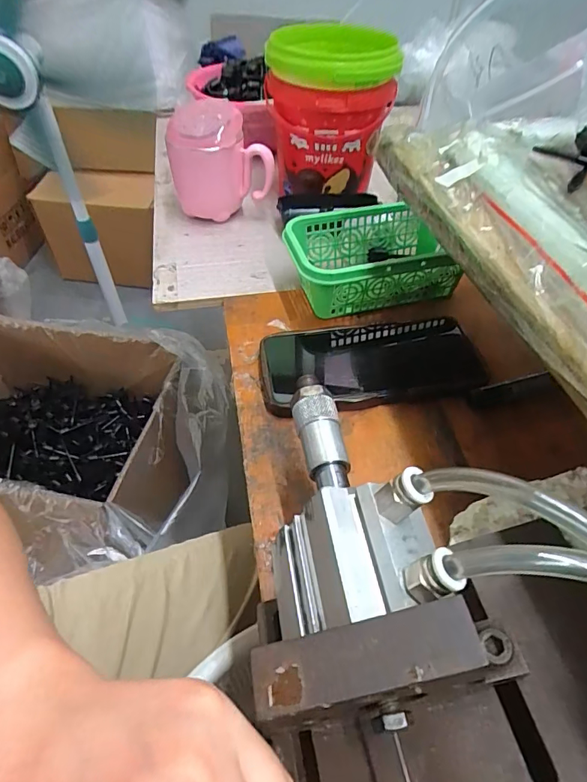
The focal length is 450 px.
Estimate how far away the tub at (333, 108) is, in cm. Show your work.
Opposite edges: (333, 22), (333, 193)
Physical size ≈ 18.6 cm
Size in pixels = 193 − 22 = 171 px
Depth = focal length × physical size / size in pixels = 450 × 18.6 / 171 = 48.9 cm
